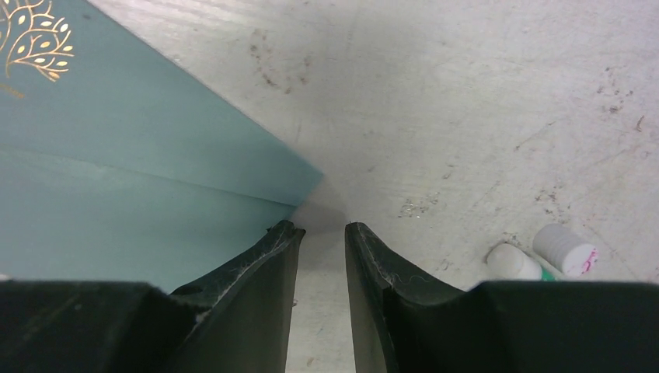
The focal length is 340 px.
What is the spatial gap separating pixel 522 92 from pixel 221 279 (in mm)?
145

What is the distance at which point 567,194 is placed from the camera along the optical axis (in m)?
0.17

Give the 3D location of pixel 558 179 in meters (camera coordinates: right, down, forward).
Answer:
(0.117, -0.003, 0.169)

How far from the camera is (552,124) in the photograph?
156 mm

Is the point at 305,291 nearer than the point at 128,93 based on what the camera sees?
No

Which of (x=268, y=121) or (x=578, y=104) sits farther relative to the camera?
(x=578, y=104)

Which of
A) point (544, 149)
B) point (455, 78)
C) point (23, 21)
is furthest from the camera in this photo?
point (544, 149)

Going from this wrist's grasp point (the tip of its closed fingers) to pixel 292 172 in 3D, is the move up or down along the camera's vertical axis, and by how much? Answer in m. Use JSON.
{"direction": "up", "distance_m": 0.024}

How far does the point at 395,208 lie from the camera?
0.520 feet

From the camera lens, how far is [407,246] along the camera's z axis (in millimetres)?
168

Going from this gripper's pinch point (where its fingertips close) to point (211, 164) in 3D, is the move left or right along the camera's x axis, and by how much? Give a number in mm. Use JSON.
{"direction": "left", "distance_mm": 43}

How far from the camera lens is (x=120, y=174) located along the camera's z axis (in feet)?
0.43

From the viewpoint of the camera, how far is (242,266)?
89 millimetres

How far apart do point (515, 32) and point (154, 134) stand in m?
0.15

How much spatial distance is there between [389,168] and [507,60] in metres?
0.07

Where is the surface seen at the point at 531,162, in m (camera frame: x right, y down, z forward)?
(0.099, -0.012, 0.162)

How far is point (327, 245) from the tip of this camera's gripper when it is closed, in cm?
1.5

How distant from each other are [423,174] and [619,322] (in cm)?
12.6

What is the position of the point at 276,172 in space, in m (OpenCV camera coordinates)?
(-0.021, -0.005, 0.141)

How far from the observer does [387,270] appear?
8.6 centimetres

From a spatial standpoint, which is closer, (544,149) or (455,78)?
(455,78)

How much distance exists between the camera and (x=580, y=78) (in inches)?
5.89

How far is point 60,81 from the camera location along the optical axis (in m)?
0.12

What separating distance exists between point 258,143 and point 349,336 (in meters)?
0.12

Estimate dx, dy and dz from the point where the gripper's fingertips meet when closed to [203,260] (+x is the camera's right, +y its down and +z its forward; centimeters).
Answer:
(-5.2, 1.5, 0.2)

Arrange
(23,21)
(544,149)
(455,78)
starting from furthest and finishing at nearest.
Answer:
(544,149), (455,78), (23,21)

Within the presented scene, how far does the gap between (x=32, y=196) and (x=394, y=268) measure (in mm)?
138
